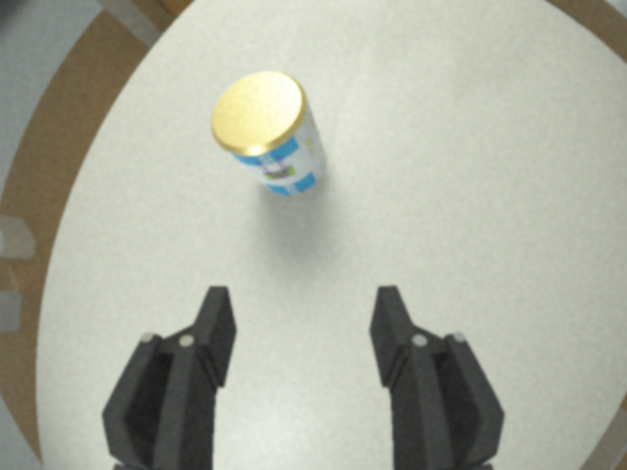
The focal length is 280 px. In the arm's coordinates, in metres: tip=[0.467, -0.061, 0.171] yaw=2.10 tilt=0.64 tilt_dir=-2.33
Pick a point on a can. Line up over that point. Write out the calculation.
Can: pixel (270, 132)
Spot straight below the gripper: (335, 290)
Offset right in the image ≈ -0.031 m
Offset up in the image ≈ 0.108 m
Image right, in the arm's axes = (cos(yaw), sin(yaw)) = (cos(2.10), sin(2.10)) = (-0.505, 0.863)
Image up, in the arm's axes = (-sin(yaw), cos(yaw)) = (-0.863, -0.505)
Move = offset right · image right + offset up · image up = -0.031 · (-0.505, 0.863) + 0.108 · (-0.863, -0.505) = (-0.078, -0.081) m
Goal = tip + move = (0.467, -0.061) + (-0.078, -0.081) = (0.389, -0.142) m
Distance to move = √((-0.078)² + (-0.081)²) = 0.112 m
Lined up already (within 0.02 m)? 0.112 ≥ 0.02, so no
